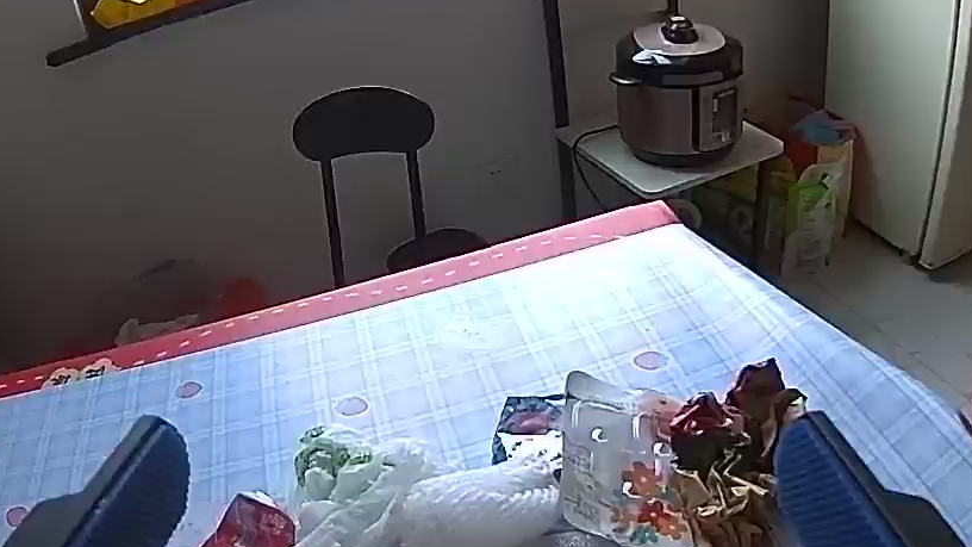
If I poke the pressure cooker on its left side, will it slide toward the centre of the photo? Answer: no
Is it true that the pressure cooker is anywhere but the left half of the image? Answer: yes
